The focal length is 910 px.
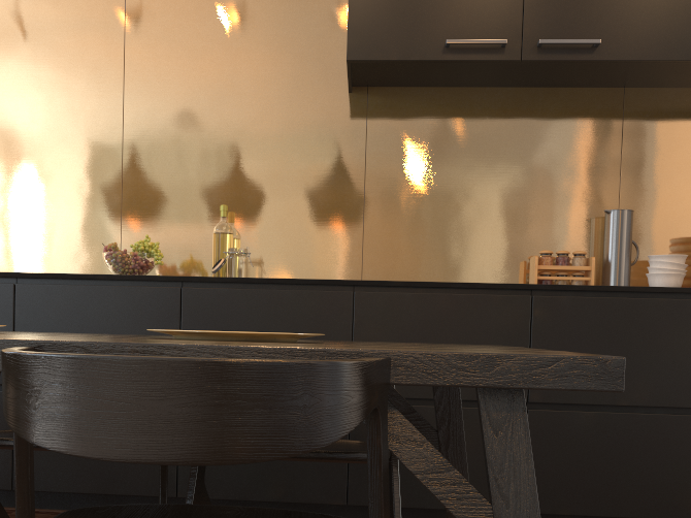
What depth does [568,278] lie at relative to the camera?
150 inches

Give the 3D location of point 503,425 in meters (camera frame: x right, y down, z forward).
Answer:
(0.22, 0.23, 1.28)

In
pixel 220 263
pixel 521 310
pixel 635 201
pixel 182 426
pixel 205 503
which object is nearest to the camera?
pixel 182 426

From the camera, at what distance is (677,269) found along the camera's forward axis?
12.2 feet

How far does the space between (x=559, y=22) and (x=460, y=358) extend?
8.68 feet

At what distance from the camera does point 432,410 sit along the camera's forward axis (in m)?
3.26

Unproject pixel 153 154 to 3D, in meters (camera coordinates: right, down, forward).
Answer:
(-0.85, -0.46, 4.07)

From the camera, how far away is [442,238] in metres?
4.01

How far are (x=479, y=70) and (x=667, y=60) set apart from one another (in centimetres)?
70

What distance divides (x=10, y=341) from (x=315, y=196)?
285 cm

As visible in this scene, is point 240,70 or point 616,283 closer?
point 616,283

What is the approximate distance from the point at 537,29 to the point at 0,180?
2.36 meters

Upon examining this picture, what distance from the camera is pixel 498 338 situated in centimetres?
328

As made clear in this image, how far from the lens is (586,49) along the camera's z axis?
11.8ft

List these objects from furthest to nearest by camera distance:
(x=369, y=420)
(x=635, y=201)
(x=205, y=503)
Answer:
(x=635, y=201)
(x=205, y=503)
(x=369, y=420)

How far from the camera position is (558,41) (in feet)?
11.6

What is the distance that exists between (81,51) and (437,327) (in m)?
2.07

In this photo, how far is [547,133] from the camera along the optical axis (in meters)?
4.04

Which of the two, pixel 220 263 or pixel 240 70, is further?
pixel 240 70

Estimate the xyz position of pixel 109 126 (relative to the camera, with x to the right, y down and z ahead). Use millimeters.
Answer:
(-1045, -584, 4082)

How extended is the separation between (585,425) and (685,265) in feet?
2.96

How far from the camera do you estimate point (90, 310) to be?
331cm

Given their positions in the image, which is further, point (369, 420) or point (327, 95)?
point (327, 95)
